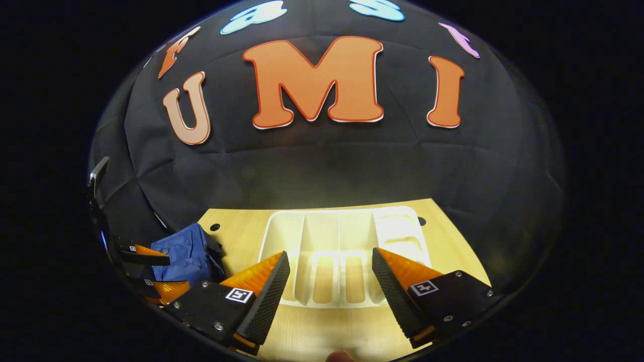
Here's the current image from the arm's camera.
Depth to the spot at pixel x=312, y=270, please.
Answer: 0.390 meters.
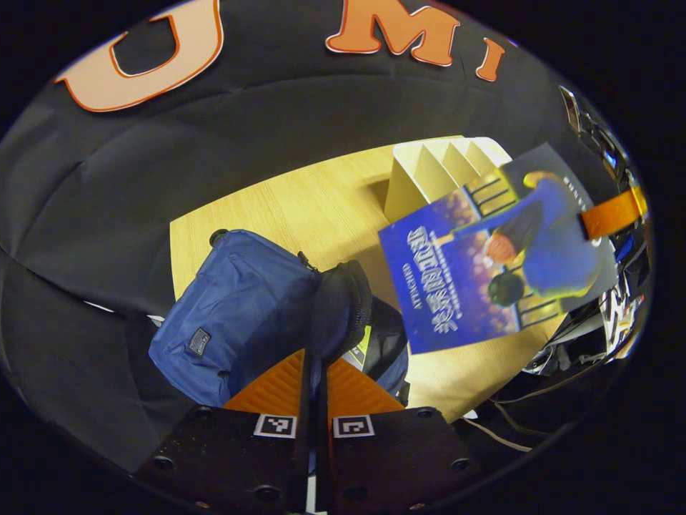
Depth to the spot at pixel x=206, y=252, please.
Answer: 0.492 meters.
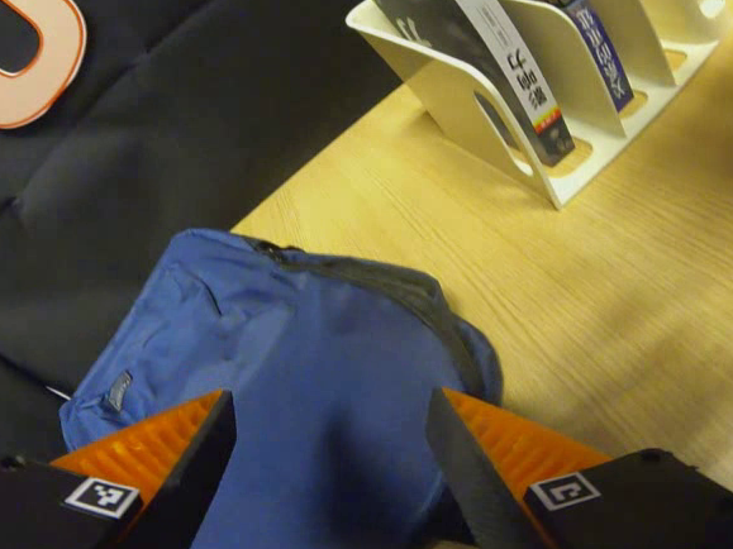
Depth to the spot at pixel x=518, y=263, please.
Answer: 0.308 meters.
